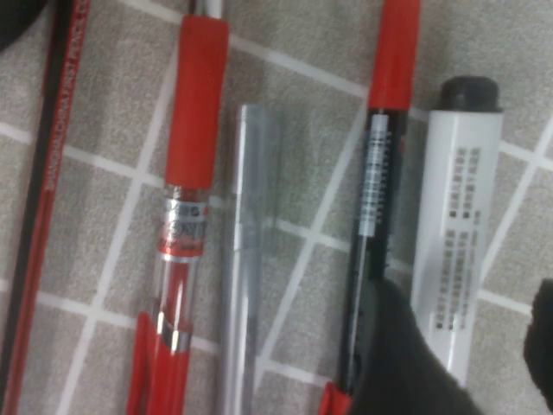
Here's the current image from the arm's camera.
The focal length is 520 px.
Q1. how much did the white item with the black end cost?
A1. Can't tell the price from a photo.

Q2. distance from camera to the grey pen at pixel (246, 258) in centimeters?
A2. 13.0

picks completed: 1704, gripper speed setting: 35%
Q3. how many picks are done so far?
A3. 1704 picks have been completed.

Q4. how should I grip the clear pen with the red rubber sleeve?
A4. Gently, around the red sleeve.

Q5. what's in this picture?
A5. Several pens, a pencil and a white marker-like item with a black end lie side by side on a grey surface with a white grid, with dark gripper fingers at the lower right.

